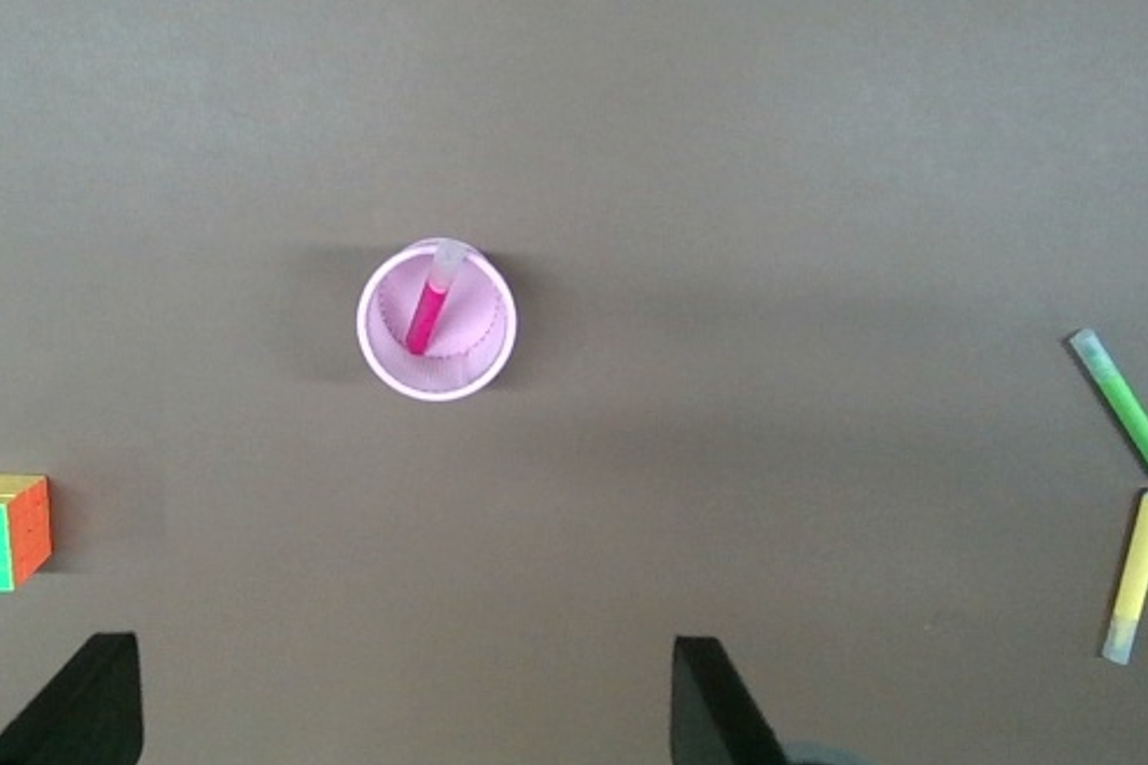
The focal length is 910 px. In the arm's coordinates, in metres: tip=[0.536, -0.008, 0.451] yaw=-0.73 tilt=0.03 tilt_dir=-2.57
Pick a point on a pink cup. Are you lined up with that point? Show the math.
Pink cup: pixel (474, 327)
Going straight down, the gripper lands at: (453, 371)
Gap right in the image: about 0.013 m
Gap up in the image: about 0.023 m
Image right, in the arm's axes = (cos(yaw), sin(yaw)) = (cos(-0.73), sin(-0.73)) = (0.745, -0.667)
Image up, in the arm's axes = (-sin(yaw), cos(yaw)) = (0.667, 0.745)
Move = gap right * image right + gap up * image up = 0.013 * (0.745, -0.667) + 0.023 * (0.667, 0.745) = (0.025, 0.008) m
Target = tip + move = (0.536, -0.008) + (0.025, 0.008) = (0.561, 0.000) m
Length of the move = sqrt(0.025^2 + 0.008^2) = 0.026 m
Lined up (within 0.02 m)? 0.026 >= 0.02, so no
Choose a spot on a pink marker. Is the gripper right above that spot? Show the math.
Pink marker: pixel (449, 255)
Going straight down, the gripper lands at: (453, 371)
Gap right in the image: about 0.000 m
Gap up in the image: about 0.072 m
Image right, in the arm's axes = (cos(yaw), sin(yaw)) = (cos(-0.73), sin(-0.73)) = (0.745, -0.667)
Image up, in the arm's axes = (-sin(yaw), cos(yaw)) = (0.667, 0.745)
Move = gap right * image right + gap up * image up = 0.000 * (0.745, -0.667) + 0.072 * (0.667, 0.745) = (0.048, 0.054) m
Target = tip + move = (0.536, -0.008) + (0.048, 0.054) = (0.584, 0.046) m
Length of the move = sqrt(0.048^2 + 0.054^2) = 0.072 m
Lined up (within 0.02 m)? 0.072 >= 0.02, so no
